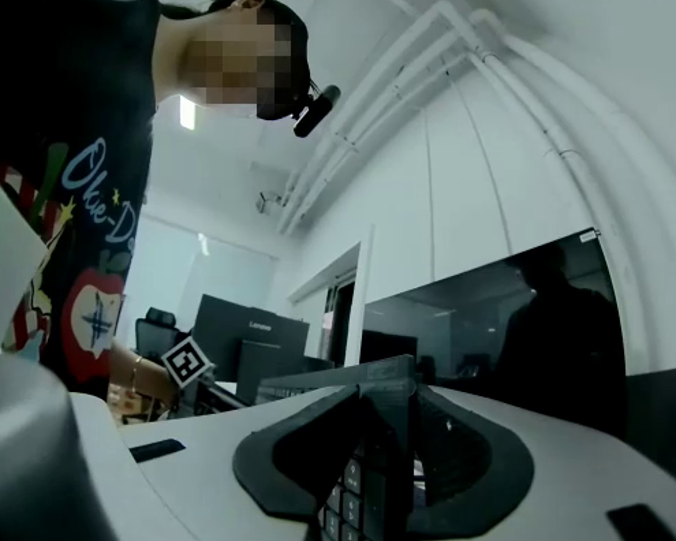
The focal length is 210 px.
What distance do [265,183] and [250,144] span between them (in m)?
0.765

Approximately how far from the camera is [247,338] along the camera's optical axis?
0.849 m

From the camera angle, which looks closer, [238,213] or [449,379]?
[449,379]

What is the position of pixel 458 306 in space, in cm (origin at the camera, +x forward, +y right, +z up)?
(33.7, 22.3, -6.7)

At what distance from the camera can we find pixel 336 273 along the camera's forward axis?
1.984m

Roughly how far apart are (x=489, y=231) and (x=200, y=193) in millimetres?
3938

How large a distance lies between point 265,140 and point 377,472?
12.090 feet

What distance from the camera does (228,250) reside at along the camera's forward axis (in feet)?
10.307

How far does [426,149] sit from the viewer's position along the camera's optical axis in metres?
1.064

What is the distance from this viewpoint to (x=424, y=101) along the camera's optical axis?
1.286 meters

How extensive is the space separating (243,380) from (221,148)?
3.835m

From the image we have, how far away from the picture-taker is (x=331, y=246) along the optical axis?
6.673ft

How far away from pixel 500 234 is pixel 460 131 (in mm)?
692

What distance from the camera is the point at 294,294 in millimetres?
2931

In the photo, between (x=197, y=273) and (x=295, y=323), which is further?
(x=197, y=273)

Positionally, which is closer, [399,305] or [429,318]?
[429,318]

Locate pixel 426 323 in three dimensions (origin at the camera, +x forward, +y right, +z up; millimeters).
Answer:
(400, 187, -112)

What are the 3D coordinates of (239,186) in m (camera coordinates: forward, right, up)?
(3.437, -1.729, 1.446)

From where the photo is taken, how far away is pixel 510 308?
242 mm

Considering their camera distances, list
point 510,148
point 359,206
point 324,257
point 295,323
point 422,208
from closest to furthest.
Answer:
point 510,148, point 422,208, point 295,323, point 359,206, point 324,257

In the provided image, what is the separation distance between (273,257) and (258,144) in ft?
5.919

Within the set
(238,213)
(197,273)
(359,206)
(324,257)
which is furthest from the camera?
(238,213)

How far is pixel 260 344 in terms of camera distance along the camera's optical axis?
818 mm
